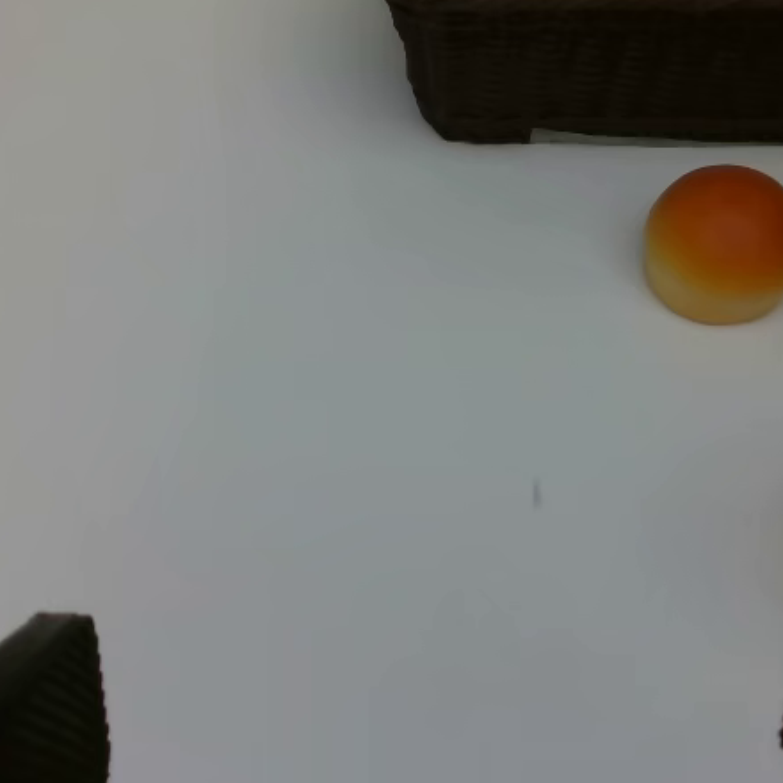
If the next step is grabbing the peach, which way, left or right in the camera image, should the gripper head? right
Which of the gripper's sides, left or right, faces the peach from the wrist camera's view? right
